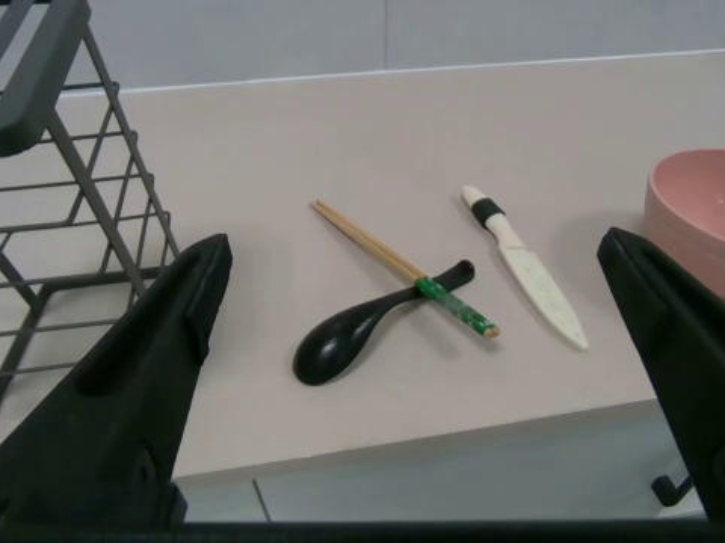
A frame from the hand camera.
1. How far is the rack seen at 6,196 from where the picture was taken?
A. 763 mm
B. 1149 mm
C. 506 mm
C. 506 mm
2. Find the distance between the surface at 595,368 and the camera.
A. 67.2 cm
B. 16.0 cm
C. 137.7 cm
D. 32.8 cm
D. 32.8 cm
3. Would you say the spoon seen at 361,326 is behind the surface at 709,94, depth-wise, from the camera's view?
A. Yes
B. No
B. No
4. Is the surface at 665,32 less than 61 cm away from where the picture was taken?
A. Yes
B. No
B. No
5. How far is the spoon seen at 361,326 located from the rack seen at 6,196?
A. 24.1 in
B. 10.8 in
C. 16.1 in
C. 16.1 in
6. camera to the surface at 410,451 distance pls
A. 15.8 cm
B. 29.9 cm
B. 29.9 cm
